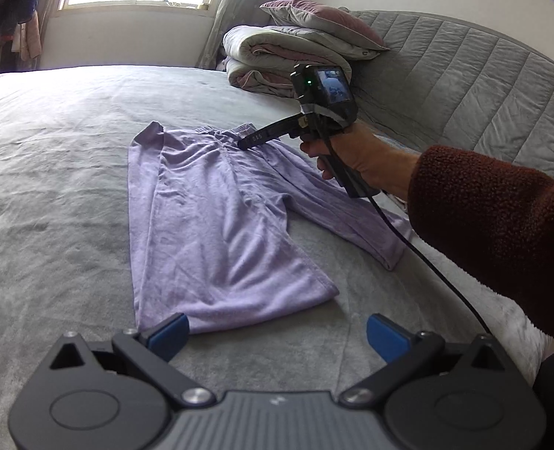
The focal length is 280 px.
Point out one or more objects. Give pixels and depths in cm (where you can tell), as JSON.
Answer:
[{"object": "black cable", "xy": [432, 266]}, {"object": "pants", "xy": [221, 226], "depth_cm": 24.9}, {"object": "grey bed", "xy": [59, 211], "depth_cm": 20.4}, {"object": "quilted headboard", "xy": [465, 83], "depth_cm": 71.6}, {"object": "brown fleece sleeve", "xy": [502, 219], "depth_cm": 17.2}]

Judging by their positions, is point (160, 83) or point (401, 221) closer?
point (401, 221)

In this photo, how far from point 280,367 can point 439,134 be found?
94.7 cm

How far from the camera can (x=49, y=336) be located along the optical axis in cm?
11.6

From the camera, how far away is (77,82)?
66.7 centimetres

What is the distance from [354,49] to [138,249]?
1.248m

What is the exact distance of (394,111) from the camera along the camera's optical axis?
971 mm

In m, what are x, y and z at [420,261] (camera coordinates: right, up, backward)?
(0.186, -0.043, -0.319)

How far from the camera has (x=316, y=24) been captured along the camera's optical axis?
35.58 inches

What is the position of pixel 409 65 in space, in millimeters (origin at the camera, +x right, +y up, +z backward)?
(550, 689, -921)

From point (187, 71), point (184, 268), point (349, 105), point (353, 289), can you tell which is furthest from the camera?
point (187, 71)

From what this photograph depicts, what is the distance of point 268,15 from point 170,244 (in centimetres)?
260.1

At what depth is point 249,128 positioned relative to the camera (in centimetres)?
49.3

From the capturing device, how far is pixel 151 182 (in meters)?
0.279

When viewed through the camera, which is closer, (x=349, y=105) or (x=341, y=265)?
(x=341, y=265)

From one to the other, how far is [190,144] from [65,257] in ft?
0.875

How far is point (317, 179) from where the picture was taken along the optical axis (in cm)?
39.6

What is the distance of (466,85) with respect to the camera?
28.03 inches
